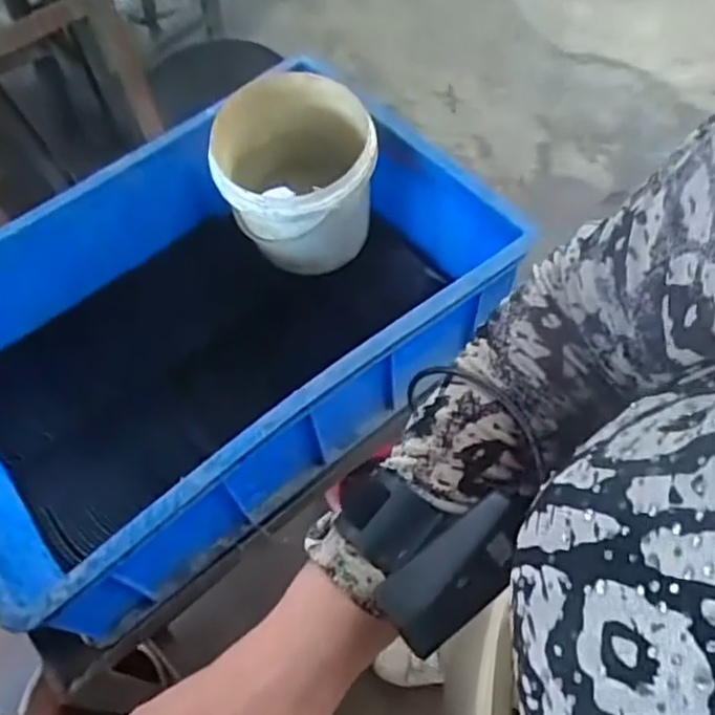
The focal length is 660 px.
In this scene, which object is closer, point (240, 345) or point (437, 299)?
point (437, 299)

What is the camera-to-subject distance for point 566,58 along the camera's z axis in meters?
2.367

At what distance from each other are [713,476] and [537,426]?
5.02 inches

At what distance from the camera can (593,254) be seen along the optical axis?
28.1cm

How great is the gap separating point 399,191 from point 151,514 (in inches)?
17.11

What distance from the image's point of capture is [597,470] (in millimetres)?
200

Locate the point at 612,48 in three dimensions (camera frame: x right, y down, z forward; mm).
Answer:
(882, -1066, 2292)

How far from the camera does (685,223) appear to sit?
220 mm

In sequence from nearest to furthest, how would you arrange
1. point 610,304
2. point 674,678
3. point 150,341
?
point 674,678, point 610,304, point 150,341

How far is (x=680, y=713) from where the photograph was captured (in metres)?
0.155

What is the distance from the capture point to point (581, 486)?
200mm

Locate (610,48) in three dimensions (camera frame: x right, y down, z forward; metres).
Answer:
(0.874, -1.066, 2.292)

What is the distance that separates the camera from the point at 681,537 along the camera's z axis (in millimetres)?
169

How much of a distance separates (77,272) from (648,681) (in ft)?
2.258

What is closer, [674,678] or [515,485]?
[674,678]

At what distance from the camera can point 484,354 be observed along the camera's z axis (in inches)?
12.23

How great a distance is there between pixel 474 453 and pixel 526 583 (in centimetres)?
10.1

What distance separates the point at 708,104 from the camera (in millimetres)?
2095

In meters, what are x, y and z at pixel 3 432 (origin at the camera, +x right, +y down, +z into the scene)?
(-0.348, 0.074, 0.653)

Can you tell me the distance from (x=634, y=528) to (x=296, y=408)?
1.209 feet

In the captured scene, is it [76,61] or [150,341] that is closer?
[150,341]

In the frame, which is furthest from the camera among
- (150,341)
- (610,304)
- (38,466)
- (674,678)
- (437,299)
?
(150,341)

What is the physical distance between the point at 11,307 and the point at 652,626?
683 millimetres
